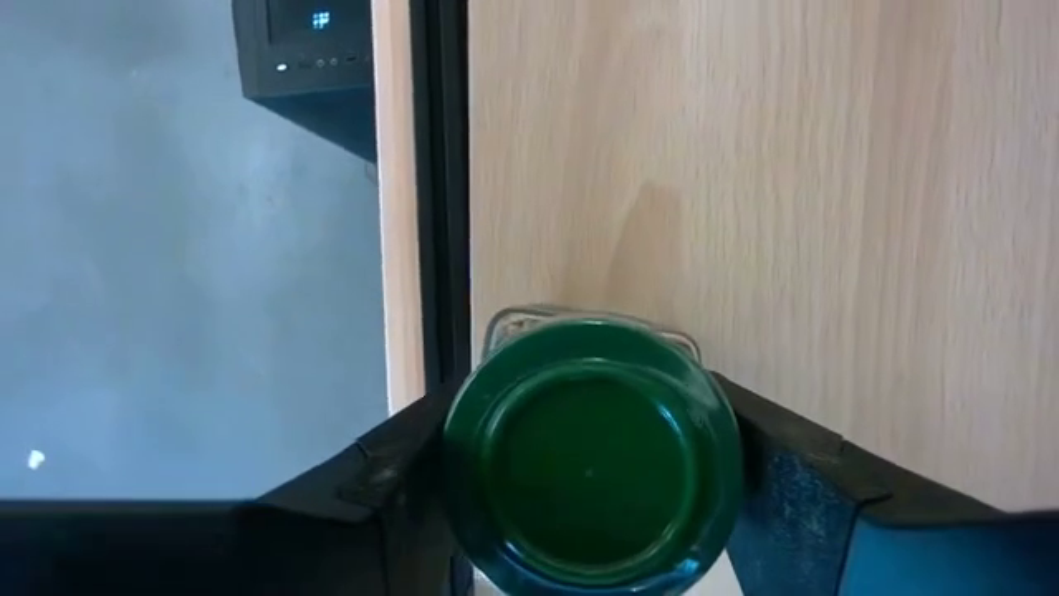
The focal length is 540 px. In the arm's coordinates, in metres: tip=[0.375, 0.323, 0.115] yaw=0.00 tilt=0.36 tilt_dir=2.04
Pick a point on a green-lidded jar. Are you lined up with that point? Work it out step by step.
Green-lidded jar: at (593, 456)
Spot straight below the gripper: (582, 396)
Error right in the picture ≈ 0.004 m
Error up in the picture ≈ -0.001 m
Picture right, in the arm's axes = (cos(yaw), sin(yaw)) = (cos(0.00), sin(0.00)) = (1.000, 0.000)
Picture up, in the arm's axes = (-sin(yaw), cos(yaw)) = (0.000, 1.000)
Move = error right × picture right + error up × picture up = 0.004 × (1.000, 0.000) + (-0.001) × (0.000, 1.000) = (0.004, -0.001) m
Target = tip + move = (0.375, 0.323) + (0.004, -0.001) = (0.379, 0.322) m
Length of the move = √(0.004² + (-0.001)²) = 0.004 m
Lined up (within 0.02 m)? 0.004 < 0.02, so yes
